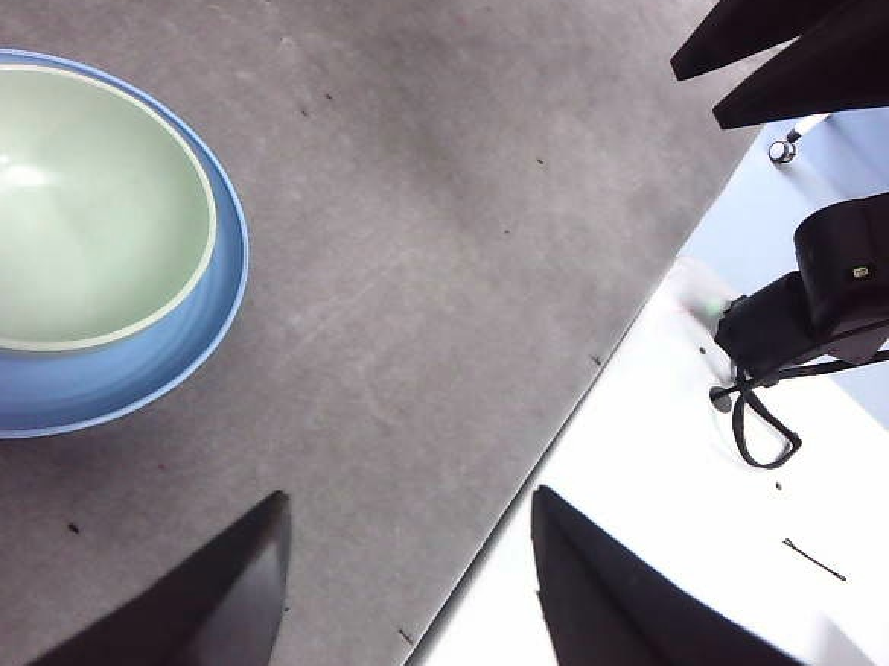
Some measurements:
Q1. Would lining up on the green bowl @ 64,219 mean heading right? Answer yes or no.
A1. No

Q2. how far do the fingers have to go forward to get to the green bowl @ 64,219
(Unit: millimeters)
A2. Roughly 200 millimeters

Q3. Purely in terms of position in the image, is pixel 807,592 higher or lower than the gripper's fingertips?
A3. Lower

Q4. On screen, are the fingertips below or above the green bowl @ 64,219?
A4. Below

